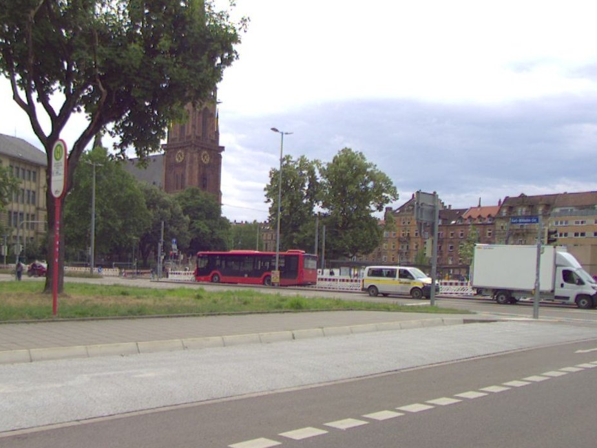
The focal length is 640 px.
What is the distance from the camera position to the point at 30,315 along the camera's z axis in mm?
12108

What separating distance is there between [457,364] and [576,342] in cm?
517

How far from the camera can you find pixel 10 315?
38.8ft

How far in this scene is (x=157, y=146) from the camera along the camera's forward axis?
1930cm

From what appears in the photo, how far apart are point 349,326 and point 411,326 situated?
244cm

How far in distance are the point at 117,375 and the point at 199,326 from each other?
476 cm

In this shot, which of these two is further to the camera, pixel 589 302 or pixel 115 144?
pixel 589 302

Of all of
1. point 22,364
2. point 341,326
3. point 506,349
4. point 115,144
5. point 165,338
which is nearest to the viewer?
point 22,364

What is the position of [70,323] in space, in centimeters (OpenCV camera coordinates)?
(-448, 188, 1208)

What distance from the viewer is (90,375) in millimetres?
8258

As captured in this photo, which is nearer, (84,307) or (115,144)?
(84,307)

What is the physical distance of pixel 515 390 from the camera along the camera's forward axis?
30.1 feet

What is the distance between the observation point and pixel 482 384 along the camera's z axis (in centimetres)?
961

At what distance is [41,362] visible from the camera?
28.9ft

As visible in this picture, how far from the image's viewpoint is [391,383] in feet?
30.8

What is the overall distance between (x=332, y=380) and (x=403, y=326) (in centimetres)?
744

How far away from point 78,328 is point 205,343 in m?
2.40

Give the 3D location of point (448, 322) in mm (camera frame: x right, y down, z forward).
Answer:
(3908, 2567, 18061)

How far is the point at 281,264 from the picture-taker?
185 ft

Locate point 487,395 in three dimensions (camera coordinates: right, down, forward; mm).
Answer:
(2356, 2116, 8649)

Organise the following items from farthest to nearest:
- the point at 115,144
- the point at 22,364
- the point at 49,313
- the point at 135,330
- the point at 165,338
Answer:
the point at 115,144 → the point at 49,313 → the point at 135,330 → the point at 165,338 → the point at 22,364

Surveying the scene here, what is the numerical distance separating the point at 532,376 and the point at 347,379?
9.60 ft

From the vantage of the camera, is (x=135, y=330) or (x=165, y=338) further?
(x=135, y=330)
